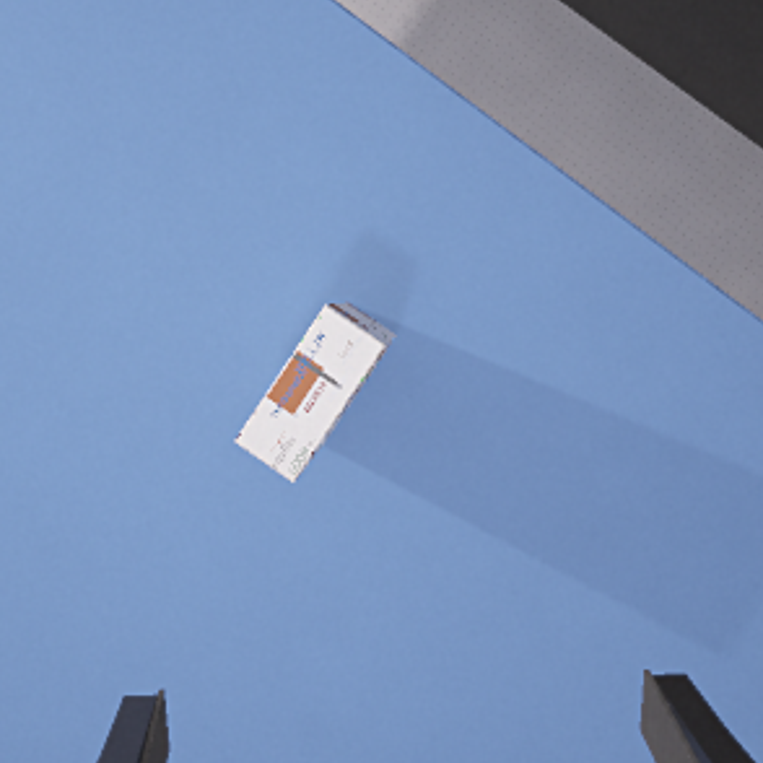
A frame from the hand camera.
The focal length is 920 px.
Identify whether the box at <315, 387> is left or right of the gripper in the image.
left
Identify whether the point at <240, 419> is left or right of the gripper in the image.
left
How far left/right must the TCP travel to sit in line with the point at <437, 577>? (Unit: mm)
right by 49 mm
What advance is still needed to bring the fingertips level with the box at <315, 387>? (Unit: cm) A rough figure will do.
25 cm
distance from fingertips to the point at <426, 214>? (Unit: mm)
360 mm
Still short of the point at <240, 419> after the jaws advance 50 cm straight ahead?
no
